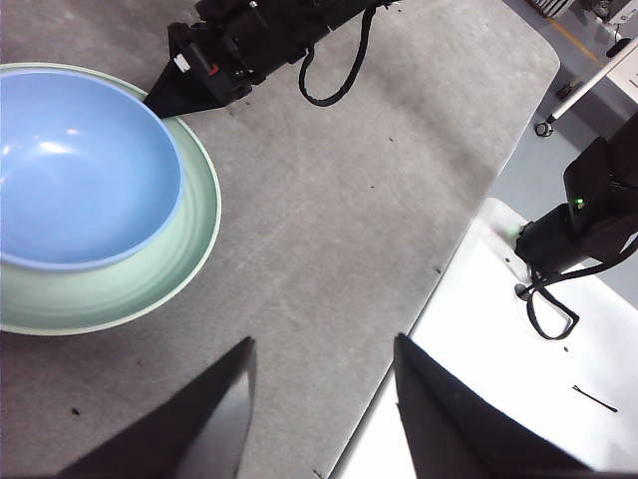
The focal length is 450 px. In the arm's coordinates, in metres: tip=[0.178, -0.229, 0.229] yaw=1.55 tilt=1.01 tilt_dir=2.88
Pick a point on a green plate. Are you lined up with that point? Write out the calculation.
Green plate: at (151, 284)
Where the gripper would land if lowered straight down: (209, 467)
Error right in the image ≈ -0.058 m
Error up in the image ≈ 0.098 m
Image right, in the arm's axes = (cos(yaw), sin(yaw)) = (cos(1.55), sin(1.55)) = (0.021, 1.000)
Image up, in the arm's axes = (-sin(yaw), cos(yaw)) = (-1.000, 0.021)
Move = error right · image right + error up · image up = -0.058 · (0.021, 1.000) + 0.098 · (-1.000, 0.021) = (-0.099, -0.056) m
Target = tip + move = (0.178, -0.229) + (-0.099, -0.056) = (0.079, -0.285) m
Length of the move = √((-0.099)² + (-0.056)²) = 0.114 m
Lined up (within 0.02 m)? 0.114 ≥ 0.02, so no
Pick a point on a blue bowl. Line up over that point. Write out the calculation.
Blue bowl: at (75, 165)
Where the gripper would land if lowered straight down: (209, 467)
Error right in the image ≈ -0.122 m
Error up in the image ≈ 0.172 m
Image right, in the arm's axes = (cos(yaw), sin(yaw)) = (cos(1.55), sin(1.55)) = (0.021, 1.000)
Image up, in the arm's axes = (-sin(yaw), cos(yaw)) = (-1.000, 0.021)
Move = error right · image right + error up · image up = -0.122 · (0.021, 1.000) + 0.172 · (-1.000, 0.021) = (-0.175, -0.118) m
Target = tip + move = (0.178, -0.229) + (-0.175, -0.118) = (0.003, -0.347) m
Length of the move = √((-0.175)² + (-0.118)²) = 0.211 m
Lined up before the move (within 0.02 m)? 0.211 ≥ 0.02, so no
